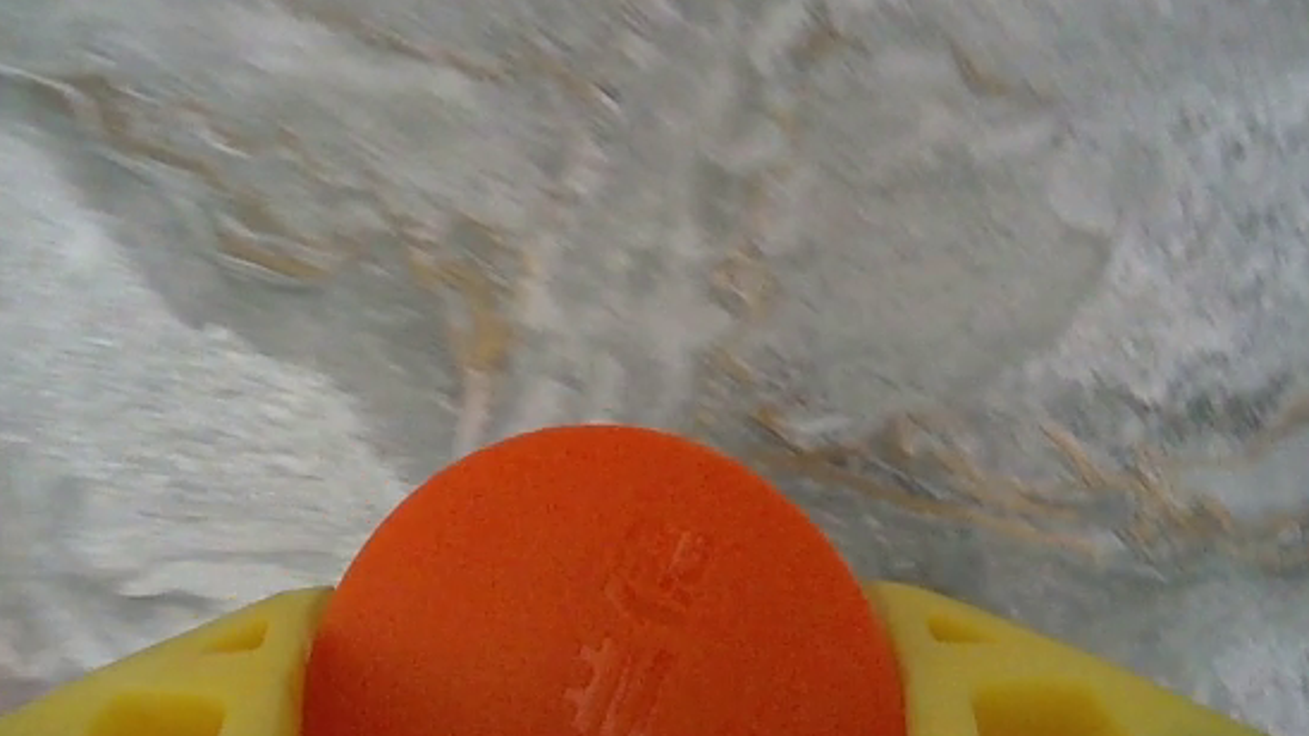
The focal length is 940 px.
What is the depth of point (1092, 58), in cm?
15.6
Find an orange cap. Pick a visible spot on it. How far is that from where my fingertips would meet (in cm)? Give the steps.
Where the fingertips would meet: at (594, 648), depth ≈ 9.3 cm
Orange cap: at (593, 653), depth ≈ 7.2 cm
Forward = object depth - fingertip depth = 7.2 - 9.3 = -2.1 cm
Right of the fingertips ≈ 0.0 cm
Down from the fingertips ≈ -0.8 cm
Distance = sqrt(forward^2 + right^2 + down^2) = sqrt((-2.1)^2 + 0.0^2 + (-0.8)^2) = 2.2 cm
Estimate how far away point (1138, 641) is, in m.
0.145
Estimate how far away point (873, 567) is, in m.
0.156
